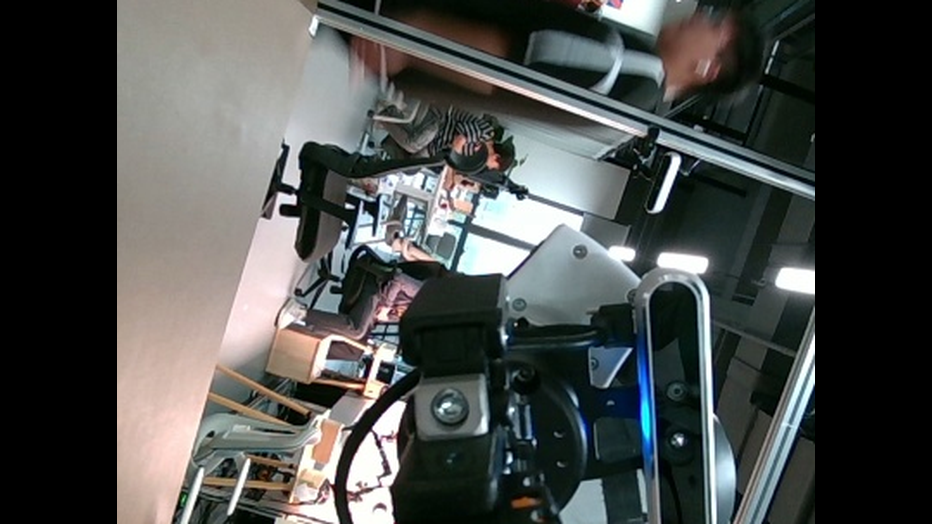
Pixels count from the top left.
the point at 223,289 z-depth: 1.3 meters.
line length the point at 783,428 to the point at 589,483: 1.2 meters.
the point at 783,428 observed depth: 1.3 meters.
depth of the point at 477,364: 0.2 meters.
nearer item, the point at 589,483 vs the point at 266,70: The point at 589,483.
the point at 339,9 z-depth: 1.3 meters.
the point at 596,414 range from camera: 0.3 meters.
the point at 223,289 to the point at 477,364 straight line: 1.2 meters.
